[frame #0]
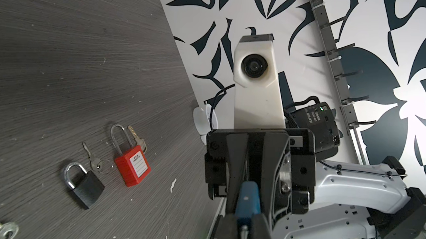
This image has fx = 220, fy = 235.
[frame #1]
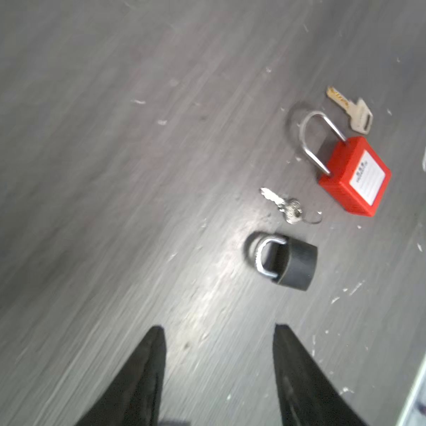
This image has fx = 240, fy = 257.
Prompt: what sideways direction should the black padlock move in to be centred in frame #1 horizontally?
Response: left

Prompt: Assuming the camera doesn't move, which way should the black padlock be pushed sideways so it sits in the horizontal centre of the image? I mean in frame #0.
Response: right

